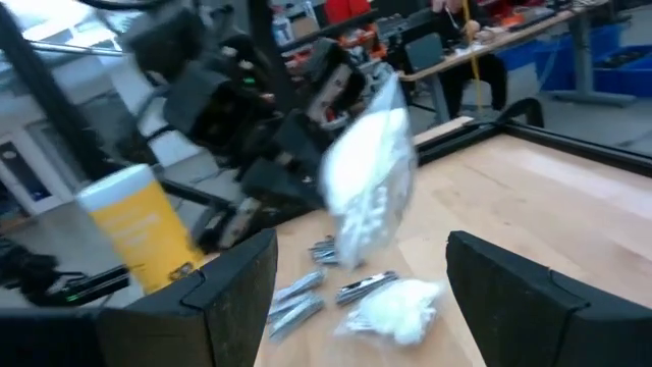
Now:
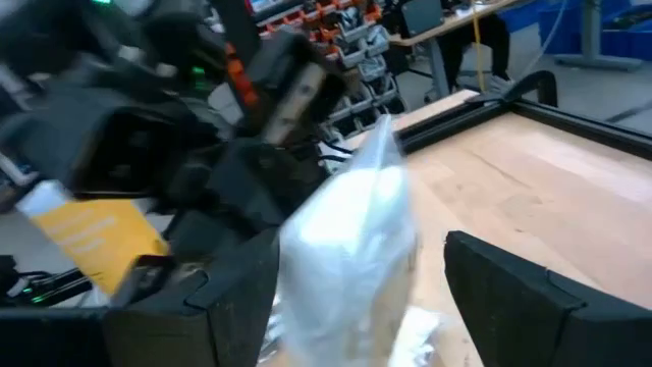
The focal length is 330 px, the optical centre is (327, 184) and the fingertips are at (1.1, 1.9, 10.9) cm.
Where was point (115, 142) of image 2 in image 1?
[217, 106]
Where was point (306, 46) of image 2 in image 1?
[339, 52]
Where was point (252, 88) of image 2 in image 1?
[302, 79]
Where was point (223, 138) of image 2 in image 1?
[278, 114]
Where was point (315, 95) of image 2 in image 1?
[343, 88]
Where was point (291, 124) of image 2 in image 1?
[328, 107]
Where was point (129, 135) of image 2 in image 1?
[225, 103]
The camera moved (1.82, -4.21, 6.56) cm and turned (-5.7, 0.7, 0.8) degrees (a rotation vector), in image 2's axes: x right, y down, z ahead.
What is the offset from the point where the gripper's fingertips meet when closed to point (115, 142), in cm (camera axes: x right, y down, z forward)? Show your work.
Same point in image 1: (217, 106)
Lens distortion: small
With the camera's turn undone = (217, 106) rotated by (5.7, -0.7, -0.8) degrees = (208, 72)
Parallax in x = 208 - 115 = 93 px
Pixels from centre = 208 - 327 = -119 px
Depth = (focal length * move right - pixels from centre * move ahead) / parallax = (330 * 1.82 - (-119) * 6.56) / 93 = (600.6 - (-780.64)) / 93 = 1381.24 / 93 = 14.9 cm
Right of the camera = (x - centre x) * depth / focal length = (115 - 327) * 14.9 / 330 = -9.6 cm
Down from the camera = (y - centre y) * depth / focal length = (142 - 184) * 14.9 / 330 = -1.9 cm
Offset = (right, down, depth) - fingertips = (-9.6, -1.9, 14.9) - (1.1, 1.9, 10.9) = (-10.7, -3.8, 4.0) cm
If I closed now, would that point be between the fingertips? no
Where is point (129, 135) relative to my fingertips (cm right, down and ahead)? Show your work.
Same point in image 1: (225, 103)
Lens distortion: small
With the camera's turn undone = (225, 103) rotated by (5.7, -0.7, -0.8) degrees = (216, 68)
Parallax in x = 216 - 129 = 87 px
Pixels from centre = 216 - 327 = -111 px
Depth = (focal length * move right - pixels from centre * move ahead) / parallax = (330 * 1.82 - (-111) * 6.56) / 87 = (600.6 - (-728.16)) / 87 = 1328.76 / 87 = 15.3 cm
Right of the camera = (x - centre x) * depth / focal length = (129 - 327) * 15.3 / 330 = -9.2 cm
Down from the camera = (y - centre y) * depth / focal length = (135 - 184) * 15.3 / 330 = -2.3 cm
Offset = (right, down, depth) - fingertips = (-9.2, -2.3, 15.3) - (1.1, 1.9, 10.9) = (-10.3, -4.2, 4.4) cm
If I closed now, would that point be between the fingertips? no
